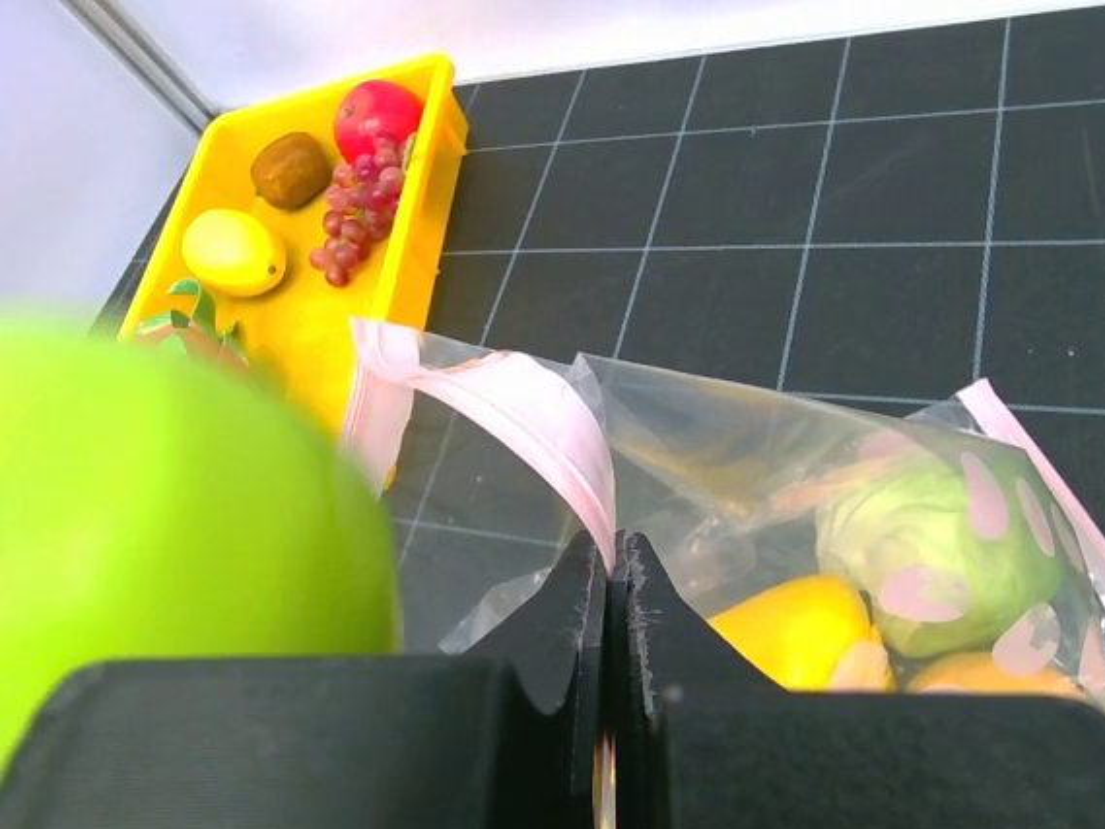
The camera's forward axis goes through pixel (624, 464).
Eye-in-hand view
Prompt: How is the red apple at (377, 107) positioned relative to the camera? Give its x, y, z in cm, where the axes are x right, y down, z forward.
Response: (-18.8, -27.2, 57.4)

